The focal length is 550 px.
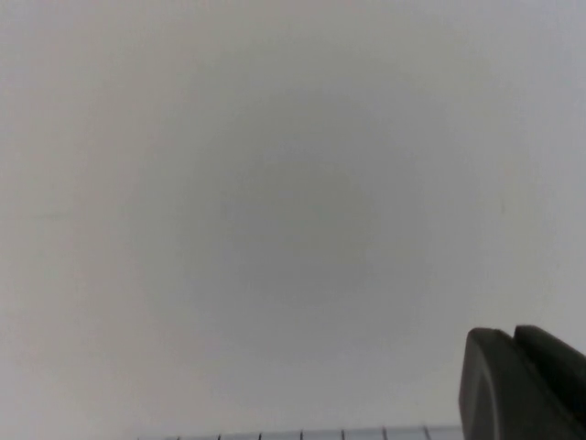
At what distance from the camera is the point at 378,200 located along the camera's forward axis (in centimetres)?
60.0

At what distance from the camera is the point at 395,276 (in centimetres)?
62.0

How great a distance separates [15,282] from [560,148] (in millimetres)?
609

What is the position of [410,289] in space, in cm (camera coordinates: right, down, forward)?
(13.6, 7.0, 62.3)

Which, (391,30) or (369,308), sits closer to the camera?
(391,30)

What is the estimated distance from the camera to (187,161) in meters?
0.59

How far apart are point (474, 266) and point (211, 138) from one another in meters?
0.32

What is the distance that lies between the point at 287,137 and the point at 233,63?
0.09 metres

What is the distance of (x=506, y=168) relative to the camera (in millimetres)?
591

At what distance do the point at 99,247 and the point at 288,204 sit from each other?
21.4 cm

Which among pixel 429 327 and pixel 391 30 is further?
pixel 429 327

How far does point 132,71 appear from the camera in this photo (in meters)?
0.57

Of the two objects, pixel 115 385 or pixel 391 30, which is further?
pixel 115 385

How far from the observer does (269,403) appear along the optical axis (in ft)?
2.17

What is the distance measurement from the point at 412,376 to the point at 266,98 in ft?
1.18

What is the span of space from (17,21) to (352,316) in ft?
1.53

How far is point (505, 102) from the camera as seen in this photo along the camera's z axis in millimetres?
575

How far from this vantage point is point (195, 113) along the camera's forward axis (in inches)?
22.71

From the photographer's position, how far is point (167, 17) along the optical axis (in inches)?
21.86

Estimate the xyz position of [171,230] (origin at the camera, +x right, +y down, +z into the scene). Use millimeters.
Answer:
(-129, 3, 607)

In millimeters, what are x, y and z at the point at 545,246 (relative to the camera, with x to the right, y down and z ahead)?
(280, 21, 610)
